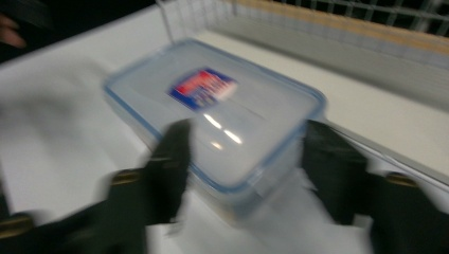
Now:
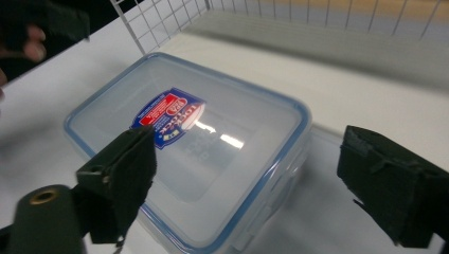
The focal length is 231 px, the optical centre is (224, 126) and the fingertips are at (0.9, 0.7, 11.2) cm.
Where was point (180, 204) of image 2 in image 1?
[214, 156]
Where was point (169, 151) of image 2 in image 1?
[206, 116]
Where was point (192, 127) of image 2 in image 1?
[226, 100]
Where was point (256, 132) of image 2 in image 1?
[280, 109]
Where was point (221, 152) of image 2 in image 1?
[250, 121]
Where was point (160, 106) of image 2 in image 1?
[195, 79]
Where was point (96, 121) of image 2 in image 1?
[134, 85]
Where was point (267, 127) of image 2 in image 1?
[289, 106]
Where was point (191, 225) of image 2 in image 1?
[221, 172]
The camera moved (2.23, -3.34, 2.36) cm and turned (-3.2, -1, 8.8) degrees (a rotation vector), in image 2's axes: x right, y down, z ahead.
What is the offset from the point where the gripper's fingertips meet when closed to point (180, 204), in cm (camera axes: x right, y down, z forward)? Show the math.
Match in image 1: (214, 156)
Lens distortion: small
Without the rotation = (214, 156) rotated by (3.2, 1, -8.8) degrees = (222, 144)
Disparity in y = 144 - 204 = -60 px
Pixels from centre = 144 - 126 = 18 px
Depth = (focal length × move down - pixels from centre × move ahead) / disparity = (231 × (-3.34) - 18 × 2.36) / (-60) = (-771.54 - 42.48) / (-60) = -814.02 / (-60) = 13.6 cm
Right of the camera = (x - centre x) × depth / focal length = (180 - 224) × 13.6 / 231 = -2.6 cm
Down from the camera = (y - centre y) × depth / focal length = (204 - 126) × 13.6 / 231 = 4.6 cm
From the fingertips = (right, down, depth) - fingertips = (-2.6, 4.6, 13.6) - (0.9, 0.7, 11.2) = (-3.5, 3.9, 2.4) cm
Between the fingers? no
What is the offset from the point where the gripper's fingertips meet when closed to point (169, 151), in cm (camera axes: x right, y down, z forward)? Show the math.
Match in image 1: (206, 116)
Lens distortion: small
Without the rotation = (206, 116) rotated by (3.2, 1, -8.8) degrees = (208, 106)
Disparity in y = 106 - 151 = -45 px
Pixels from centre = 106 - 126 = -20 px
Depth = (focal length × move down - pixels from centre × move ahead) / disparity = (231 × (-3.34) - (-20) × 2.36) / (-45) = (-771.54 - (-47.2)) / (-45) = -724.34 / (-45) = 16.1 cm
Right of the camera = (x - centre x) × depth / focal length = (169 - 224) × 16.1 / 231 = -3.8 cm
Down from the camera = (y - centre y) × depth / focal length = (151 - 126) × 16.1 / 231 = 1.7 cm
From the fingertips = (right, down, depth) - fingertips = (-3.8, 1.7, 16.1) - (0.9, 0.7, 11.2) = (-4.7, 1.0, 4.9) cm
Between the fingers? no
